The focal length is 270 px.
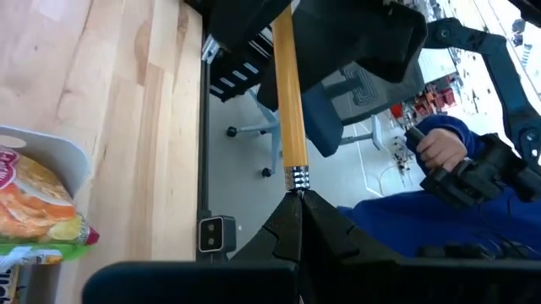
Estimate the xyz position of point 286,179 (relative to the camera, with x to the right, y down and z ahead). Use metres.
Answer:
(0.005, 0.010, 0.107)

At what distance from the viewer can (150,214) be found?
0.339 meters

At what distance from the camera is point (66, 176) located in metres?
0.233

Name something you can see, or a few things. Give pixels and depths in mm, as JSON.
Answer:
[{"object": "wooden handle", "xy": [287, 94], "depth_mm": 108}, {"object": "metal ferrule", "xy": [296, 179], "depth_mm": 104}]

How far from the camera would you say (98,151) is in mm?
312

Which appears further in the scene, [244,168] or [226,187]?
[244,168]

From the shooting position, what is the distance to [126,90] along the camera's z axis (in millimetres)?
361

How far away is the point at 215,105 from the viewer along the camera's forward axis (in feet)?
5.747

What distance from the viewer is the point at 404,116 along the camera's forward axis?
17.957ft

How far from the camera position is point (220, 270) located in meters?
0.036

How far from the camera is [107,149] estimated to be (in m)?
0.320

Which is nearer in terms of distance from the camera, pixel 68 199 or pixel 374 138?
pixel 68 199

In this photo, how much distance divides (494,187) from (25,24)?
0.643m

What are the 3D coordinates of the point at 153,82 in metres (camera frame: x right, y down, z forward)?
(-0.176, -0.107, 0.401)

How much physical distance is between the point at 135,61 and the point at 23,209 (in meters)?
0.280

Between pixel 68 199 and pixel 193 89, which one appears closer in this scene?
pixel 68 199

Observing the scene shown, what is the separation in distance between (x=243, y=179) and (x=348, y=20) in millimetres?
1659

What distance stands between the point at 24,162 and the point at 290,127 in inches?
8.44
